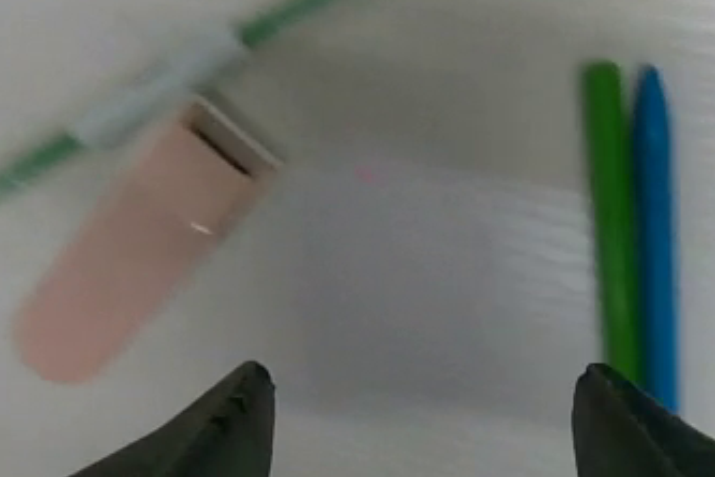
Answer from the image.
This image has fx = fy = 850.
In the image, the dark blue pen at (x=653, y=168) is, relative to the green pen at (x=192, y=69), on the right.
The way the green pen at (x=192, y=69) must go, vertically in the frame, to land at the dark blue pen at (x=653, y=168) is down.
